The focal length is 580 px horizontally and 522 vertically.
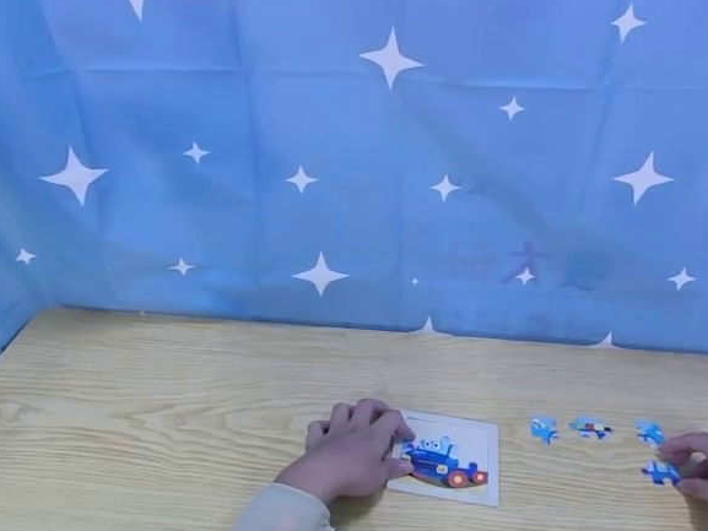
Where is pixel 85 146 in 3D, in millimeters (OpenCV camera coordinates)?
(-258, -126, 588)

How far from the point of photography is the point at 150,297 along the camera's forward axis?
73.6cm

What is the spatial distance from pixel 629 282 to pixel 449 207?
0.824 feet

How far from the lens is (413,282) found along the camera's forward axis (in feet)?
2.355

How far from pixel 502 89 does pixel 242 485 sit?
0.497 meters

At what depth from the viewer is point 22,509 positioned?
0.514 metres

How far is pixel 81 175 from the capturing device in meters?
0.597

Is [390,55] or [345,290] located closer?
[390,55]

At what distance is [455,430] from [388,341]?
0.165 meters

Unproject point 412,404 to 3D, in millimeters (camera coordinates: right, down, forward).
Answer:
(67, 176, 646)

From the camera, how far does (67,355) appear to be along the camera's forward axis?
685 millimetres

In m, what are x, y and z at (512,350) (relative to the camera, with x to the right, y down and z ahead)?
(0.205, 0.123, 0.730)

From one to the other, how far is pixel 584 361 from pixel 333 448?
38.4cm

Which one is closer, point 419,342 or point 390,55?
point 390,55

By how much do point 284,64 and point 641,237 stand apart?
449 mm

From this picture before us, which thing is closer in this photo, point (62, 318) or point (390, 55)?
point (390, 55)

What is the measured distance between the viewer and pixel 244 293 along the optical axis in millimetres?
722

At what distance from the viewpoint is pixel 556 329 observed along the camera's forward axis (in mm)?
738

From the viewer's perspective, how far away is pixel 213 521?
20.24 inches

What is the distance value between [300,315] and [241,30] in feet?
1.164

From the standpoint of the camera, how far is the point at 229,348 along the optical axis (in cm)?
70.3
